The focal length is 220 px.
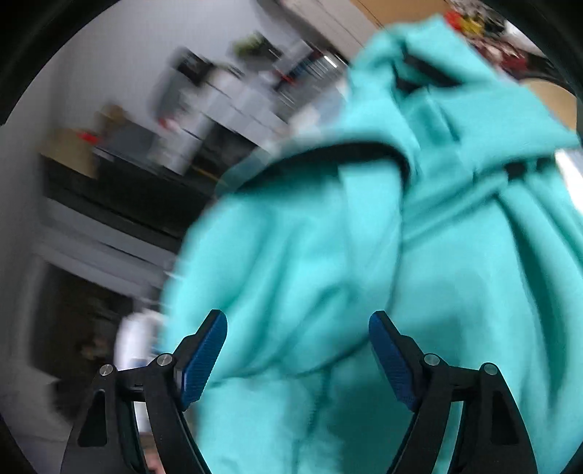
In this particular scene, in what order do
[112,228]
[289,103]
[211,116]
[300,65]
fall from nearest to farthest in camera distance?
[300,65] < [289,103] < [211,116] < [112,228]

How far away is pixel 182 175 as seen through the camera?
1485 mm

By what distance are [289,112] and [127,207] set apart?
1700 millimetres

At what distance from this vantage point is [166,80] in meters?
1.024

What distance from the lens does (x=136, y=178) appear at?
1335mm

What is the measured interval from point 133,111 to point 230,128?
41.25 inches

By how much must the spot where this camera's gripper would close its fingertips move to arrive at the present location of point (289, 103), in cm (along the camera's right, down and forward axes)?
(-3.2, -70.8, 74.6)

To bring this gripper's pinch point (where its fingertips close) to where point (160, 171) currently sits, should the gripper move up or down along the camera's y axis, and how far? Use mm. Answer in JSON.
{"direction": "up", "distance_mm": 622}

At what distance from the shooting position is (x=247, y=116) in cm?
110.7

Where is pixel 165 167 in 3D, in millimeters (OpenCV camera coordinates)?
(-921, -580, 1306)

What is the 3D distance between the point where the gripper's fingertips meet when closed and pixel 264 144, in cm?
136.3

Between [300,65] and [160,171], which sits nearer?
[300,65]

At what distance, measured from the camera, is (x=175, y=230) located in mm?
1962

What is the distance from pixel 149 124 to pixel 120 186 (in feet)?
1.897

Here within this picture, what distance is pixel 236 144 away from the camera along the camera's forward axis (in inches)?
54.06

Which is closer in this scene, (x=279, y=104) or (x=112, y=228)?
(x=279, y=104)

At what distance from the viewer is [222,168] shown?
4.870 ft

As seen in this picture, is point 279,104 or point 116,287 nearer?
point 279,104

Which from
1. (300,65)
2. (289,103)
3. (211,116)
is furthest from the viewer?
(211,116)

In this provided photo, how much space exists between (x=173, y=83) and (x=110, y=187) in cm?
101.1

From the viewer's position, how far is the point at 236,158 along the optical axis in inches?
55.56

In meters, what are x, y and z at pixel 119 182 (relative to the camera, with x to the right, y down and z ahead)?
(-1.438, -0.546, 1.339)

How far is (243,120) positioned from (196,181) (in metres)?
0.682

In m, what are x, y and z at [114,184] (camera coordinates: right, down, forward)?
(-1.512, -0.543, 1.345)

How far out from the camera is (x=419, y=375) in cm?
6.3

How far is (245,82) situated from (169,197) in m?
1.065
